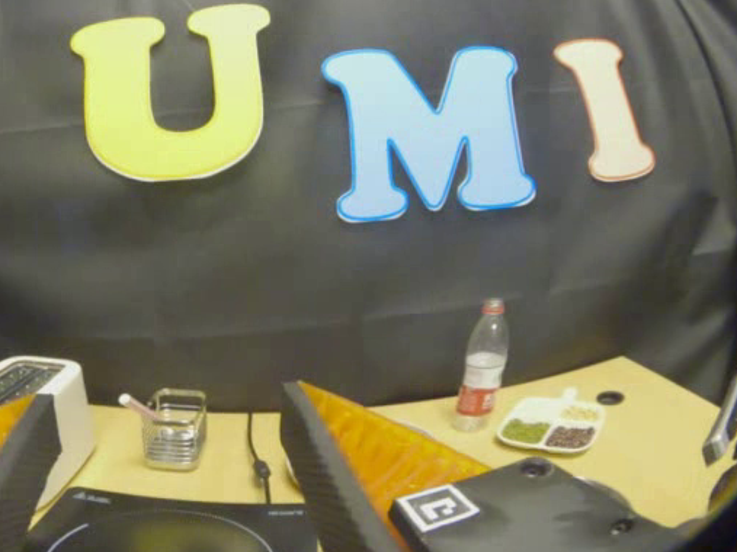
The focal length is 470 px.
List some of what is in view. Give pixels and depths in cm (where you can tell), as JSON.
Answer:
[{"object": "small wire holder", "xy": [176, 429]}, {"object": "white toaster", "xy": [7, 385], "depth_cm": 43.3}, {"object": "water bottle", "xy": [478, 365]}]

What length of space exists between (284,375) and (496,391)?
14.06 inches

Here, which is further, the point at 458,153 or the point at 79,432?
the point at 458,153

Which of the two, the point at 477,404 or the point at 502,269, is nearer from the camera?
the point at 477,404

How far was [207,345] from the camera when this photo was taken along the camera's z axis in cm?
73.3

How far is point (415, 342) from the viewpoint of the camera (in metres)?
0.817

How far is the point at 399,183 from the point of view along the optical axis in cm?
76.8

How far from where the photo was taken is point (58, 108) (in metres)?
0.596

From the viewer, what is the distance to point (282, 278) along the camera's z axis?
742mm

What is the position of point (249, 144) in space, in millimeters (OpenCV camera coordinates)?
(-183, -237, 692)

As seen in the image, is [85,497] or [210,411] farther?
[210,411]

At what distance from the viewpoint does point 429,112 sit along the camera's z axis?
0.761 meters

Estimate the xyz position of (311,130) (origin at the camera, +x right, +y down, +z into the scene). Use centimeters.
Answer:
(-8.3, -26.5, 71.6)

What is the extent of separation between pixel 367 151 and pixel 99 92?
468 mm

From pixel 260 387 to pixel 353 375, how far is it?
0.161 meters

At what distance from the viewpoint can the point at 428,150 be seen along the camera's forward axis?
0.770 m

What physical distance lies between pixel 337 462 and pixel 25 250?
0.760 m

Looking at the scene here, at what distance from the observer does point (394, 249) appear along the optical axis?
778 mm
